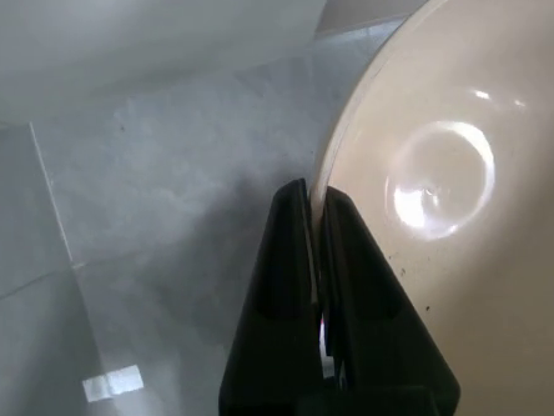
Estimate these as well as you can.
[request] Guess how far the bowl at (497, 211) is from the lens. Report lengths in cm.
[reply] 16.0 cm
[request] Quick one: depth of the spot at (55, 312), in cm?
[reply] 59.8 cm
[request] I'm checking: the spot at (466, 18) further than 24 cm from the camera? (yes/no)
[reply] no
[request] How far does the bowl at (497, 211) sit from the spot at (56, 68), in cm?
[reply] 35.7 cm
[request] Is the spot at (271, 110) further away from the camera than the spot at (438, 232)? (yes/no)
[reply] yes
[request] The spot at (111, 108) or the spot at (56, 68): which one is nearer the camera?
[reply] the spot at (56, 68)
